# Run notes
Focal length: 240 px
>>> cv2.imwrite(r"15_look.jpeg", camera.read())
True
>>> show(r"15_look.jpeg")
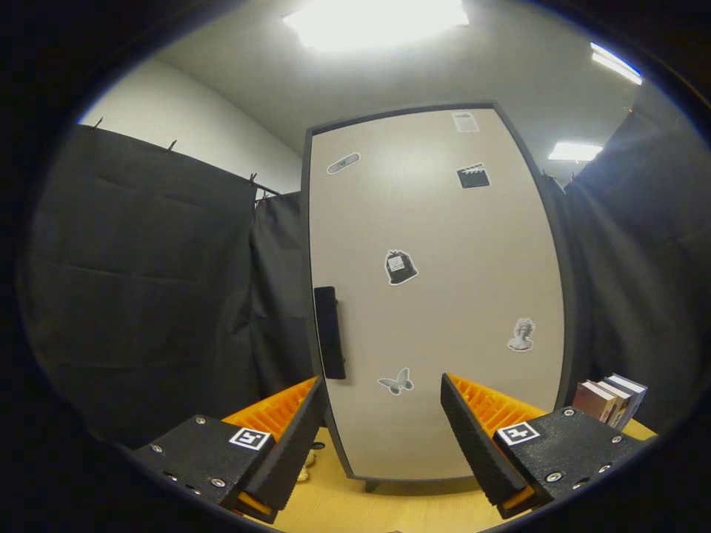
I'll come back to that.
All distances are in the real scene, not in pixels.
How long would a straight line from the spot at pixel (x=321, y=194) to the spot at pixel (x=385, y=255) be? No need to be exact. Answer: 6 inches
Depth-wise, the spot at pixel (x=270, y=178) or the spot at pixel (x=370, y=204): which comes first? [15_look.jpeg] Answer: the spot at pixel (x=370, y=204)
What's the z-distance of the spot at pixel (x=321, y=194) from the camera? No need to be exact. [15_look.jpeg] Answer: 14 inches
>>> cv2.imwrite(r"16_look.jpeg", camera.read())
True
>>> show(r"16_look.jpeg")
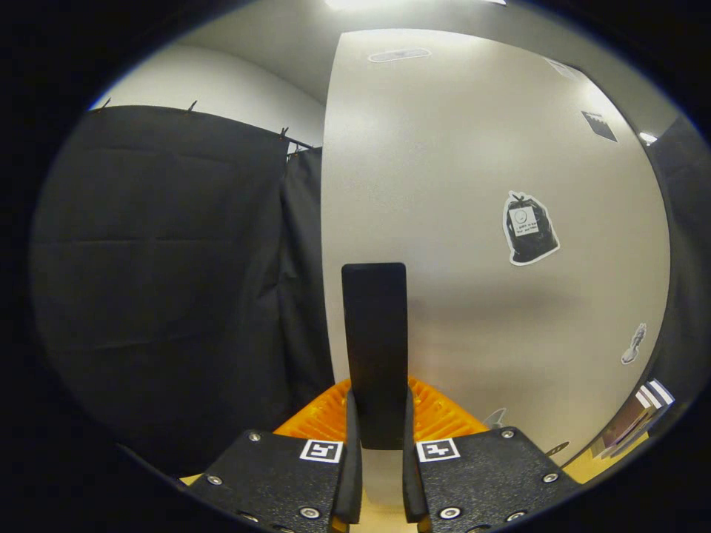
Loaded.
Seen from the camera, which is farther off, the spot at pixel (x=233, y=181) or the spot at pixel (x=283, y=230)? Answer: the spot at pixel (x=283, y=230)
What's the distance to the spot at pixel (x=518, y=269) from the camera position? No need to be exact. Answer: 6 inches
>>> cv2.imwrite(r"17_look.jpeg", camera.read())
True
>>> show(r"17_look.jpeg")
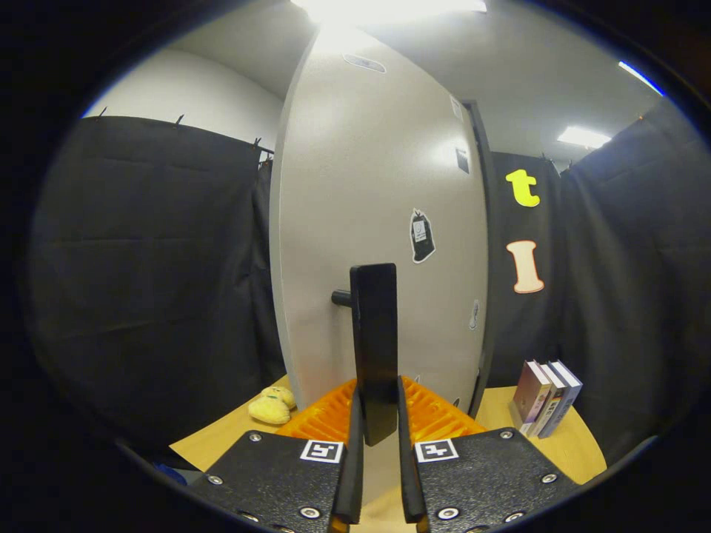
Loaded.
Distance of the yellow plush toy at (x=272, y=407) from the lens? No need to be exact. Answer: 22 inches
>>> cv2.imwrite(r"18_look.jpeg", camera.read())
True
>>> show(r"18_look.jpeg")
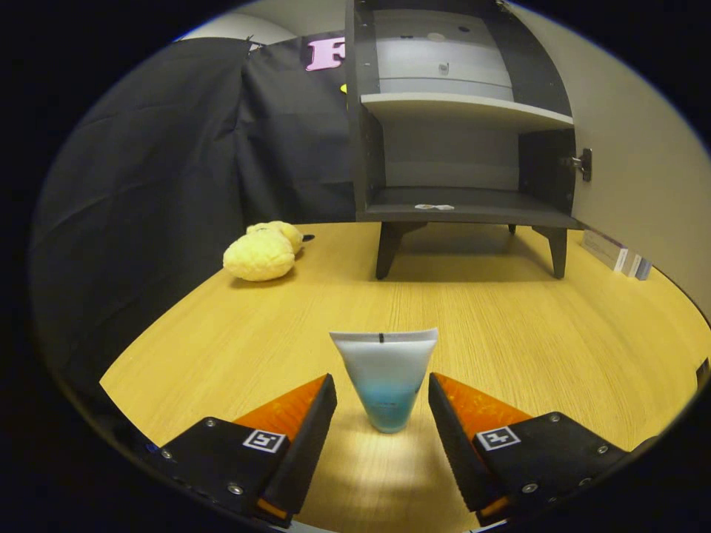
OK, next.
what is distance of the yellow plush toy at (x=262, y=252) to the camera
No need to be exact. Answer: 15 inches
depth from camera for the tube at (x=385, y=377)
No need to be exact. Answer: 4 inches
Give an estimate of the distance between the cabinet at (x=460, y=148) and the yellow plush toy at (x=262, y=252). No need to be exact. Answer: 19 inches
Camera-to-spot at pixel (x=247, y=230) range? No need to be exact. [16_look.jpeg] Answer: 39 inches
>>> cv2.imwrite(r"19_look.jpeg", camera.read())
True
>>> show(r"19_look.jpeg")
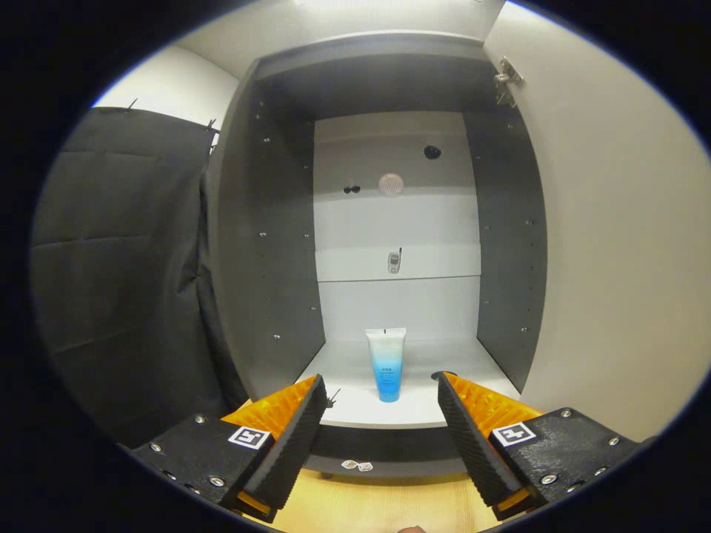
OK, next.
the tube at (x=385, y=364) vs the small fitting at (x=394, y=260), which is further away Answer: the small fitting
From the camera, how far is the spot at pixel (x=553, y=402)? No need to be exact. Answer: 5 inches
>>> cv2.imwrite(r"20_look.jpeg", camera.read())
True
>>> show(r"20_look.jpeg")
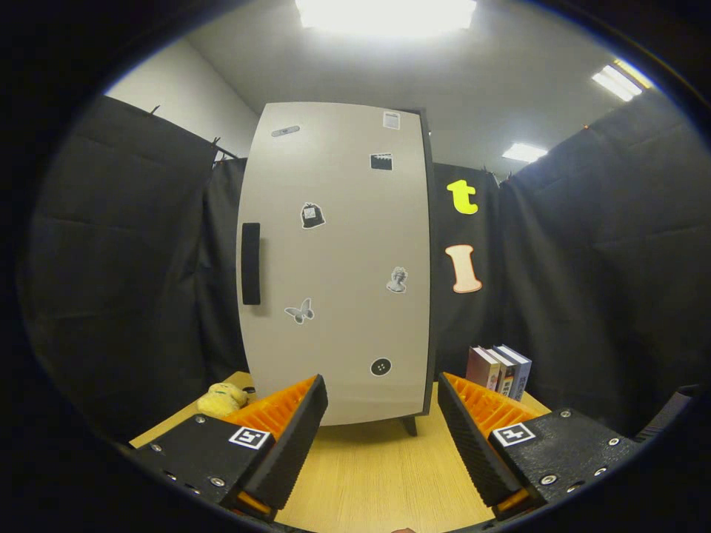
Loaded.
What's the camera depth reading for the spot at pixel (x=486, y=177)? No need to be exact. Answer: 49 inches
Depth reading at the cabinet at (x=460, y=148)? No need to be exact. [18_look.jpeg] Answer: 18 inches
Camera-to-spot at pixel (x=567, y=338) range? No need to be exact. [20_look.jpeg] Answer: 25 inches
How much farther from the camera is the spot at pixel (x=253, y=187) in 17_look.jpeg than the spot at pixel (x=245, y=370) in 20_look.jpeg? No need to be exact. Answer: 8 inches
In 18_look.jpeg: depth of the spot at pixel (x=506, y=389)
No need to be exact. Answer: 6 inches
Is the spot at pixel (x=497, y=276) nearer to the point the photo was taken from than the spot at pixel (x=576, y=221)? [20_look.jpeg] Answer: no
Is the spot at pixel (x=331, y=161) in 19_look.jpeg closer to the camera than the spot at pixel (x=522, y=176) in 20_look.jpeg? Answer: yes
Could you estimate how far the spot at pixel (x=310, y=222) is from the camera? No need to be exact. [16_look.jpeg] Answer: 42 inches
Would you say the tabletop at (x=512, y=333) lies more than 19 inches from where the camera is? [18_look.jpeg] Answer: no
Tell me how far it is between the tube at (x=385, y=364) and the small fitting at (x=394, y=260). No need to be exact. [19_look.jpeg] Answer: 10 inches
